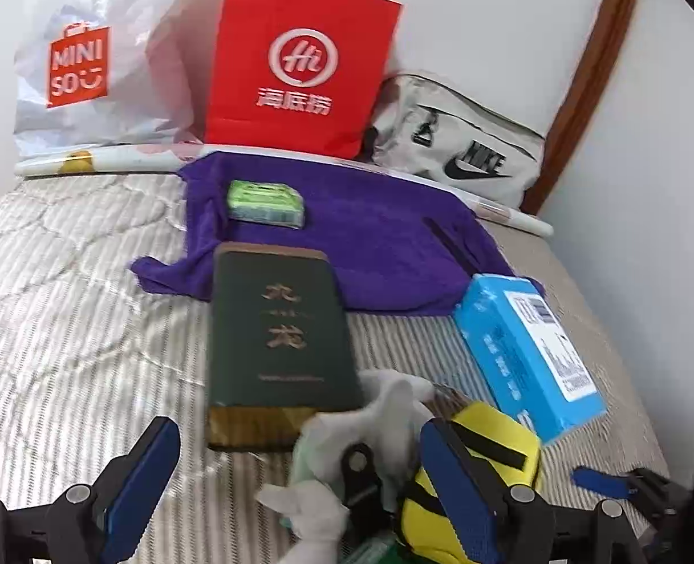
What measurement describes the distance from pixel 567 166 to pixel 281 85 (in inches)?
26.22

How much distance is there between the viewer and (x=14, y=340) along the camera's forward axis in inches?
6.70

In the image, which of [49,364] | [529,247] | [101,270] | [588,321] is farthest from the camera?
[529,247]

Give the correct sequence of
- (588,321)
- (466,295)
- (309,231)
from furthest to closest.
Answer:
(588,321)
(309,231)
(466,295)

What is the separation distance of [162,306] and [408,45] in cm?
56.7

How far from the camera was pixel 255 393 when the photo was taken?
0.492ft

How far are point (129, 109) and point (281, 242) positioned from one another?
0.834 ft

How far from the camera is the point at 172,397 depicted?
19.3 centimetres

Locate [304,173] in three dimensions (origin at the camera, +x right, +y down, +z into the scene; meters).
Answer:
(-0.049, -0.133, 0.414)

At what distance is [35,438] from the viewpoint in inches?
5.27

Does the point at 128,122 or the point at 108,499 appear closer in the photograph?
the point at 108,499

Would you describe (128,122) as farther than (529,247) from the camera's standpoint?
No

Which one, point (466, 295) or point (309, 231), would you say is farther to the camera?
point (309, 231)

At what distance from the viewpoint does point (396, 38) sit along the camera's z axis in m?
0.492

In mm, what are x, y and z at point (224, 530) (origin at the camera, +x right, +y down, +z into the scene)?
(-63, 134, 146)

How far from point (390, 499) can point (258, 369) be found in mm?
109

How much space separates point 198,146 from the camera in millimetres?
375

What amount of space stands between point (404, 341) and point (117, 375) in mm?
226

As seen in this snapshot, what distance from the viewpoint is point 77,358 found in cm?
18.5

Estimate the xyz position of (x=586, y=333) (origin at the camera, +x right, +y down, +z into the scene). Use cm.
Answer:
(36.6, 6.3, 43.6)

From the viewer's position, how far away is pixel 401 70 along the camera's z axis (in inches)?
18.54

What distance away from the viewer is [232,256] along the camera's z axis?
0.215 m

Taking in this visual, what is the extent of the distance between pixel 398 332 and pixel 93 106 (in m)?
0.413
